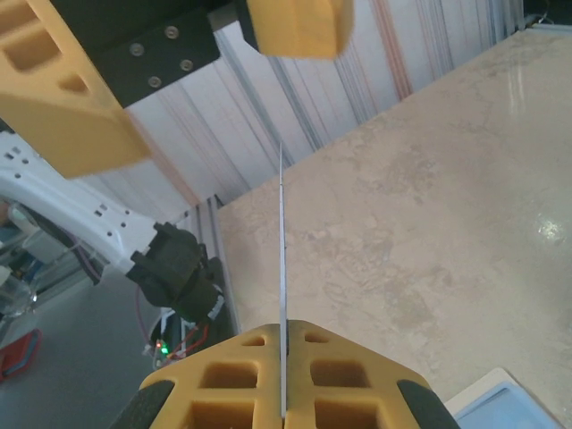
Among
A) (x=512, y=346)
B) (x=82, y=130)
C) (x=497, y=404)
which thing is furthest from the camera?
(x=512, y=346)

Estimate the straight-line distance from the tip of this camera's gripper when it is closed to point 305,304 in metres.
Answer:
0.37

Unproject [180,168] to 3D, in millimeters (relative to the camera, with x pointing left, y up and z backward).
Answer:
(217, 92, -736)

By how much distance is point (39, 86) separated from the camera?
79 millimetres

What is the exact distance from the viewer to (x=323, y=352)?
7.4 cm

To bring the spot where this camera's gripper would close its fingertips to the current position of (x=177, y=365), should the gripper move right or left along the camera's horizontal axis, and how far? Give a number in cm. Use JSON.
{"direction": "left", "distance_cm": 2.2}

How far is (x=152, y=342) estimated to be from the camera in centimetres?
52.8

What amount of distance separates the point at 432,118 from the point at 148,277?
52.7 cm

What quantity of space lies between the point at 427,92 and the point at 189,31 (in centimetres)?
65.2

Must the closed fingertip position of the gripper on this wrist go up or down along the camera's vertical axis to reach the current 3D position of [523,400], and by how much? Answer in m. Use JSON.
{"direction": "down", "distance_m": 0.116}

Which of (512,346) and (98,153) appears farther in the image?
(512,346)

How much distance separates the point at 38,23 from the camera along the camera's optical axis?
8.5 centimetres

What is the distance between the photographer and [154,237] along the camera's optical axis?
431 mm

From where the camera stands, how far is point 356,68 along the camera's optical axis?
720 millimetres

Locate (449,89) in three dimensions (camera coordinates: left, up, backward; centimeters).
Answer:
(-31.2, 23.1, -66.0)

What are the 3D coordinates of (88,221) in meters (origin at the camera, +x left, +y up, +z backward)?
(0.221, -0.010, -0.395)

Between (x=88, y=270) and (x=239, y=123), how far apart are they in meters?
0.44

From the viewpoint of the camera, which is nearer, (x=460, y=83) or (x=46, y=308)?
(x=460, y=83)

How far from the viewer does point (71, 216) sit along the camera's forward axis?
0.39 metres

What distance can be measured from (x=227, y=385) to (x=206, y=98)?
26.42 inches

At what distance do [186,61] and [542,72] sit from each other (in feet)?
2.12

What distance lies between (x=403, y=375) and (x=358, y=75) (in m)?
0.75

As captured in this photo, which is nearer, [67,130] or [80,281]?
[67,130]

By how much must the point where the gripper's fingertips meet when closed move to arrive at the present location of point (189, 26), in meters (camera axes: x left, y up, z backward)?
(0.040, 0.112, -0.052)

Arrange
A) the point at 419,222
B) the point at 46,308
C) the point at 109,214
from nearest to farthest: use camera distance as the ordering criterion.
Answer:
the point at 109,214 → the point at 419,222 → the point at 46,308

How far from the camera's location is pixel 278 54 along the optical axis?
0.13 m

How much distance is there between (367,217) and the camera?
0.51 metres
